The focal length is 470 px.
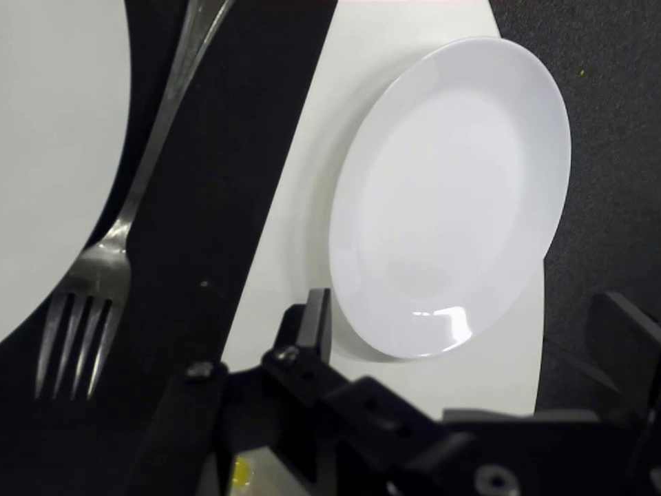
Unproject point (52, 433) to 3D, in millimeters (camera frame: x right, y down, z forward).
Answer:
(-116, 78, 208)

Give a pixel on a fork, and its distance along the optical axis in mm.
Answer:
(113, 244), 193 mm

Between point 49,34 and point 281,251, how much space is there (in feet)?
0.414

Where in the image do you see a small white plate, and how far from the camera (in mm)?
(447,200), 288 mm

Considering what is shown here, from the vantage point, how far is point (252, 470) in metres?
0.250

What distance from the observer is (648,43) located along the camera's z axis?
161.4cm

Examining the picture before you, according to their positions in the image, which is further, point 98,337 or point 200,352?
point 200,352

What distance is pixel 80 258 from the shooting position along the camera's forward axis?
0.188m

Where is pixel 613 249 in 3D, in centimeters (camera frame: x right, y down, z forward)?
(124.9, 0.5, 199.1)

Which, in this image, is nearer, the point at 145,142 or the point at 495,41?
the point at 145,142

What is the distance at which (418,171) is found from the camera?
267 millimetres

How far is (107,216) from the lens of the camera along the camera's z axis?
18.8 cm

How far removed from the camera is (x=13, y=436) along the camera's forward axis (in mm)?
200

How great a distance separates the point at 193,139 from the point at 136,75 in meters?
0.030

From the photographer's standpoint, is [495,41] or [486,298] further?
[486,298]

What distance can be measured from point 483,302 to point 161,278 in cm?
22.6

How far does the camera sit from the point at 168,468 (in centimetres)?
8.2

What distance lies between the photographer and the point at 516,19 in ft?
4.133

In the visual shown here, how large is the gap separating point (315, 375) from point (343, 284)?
0.139 m
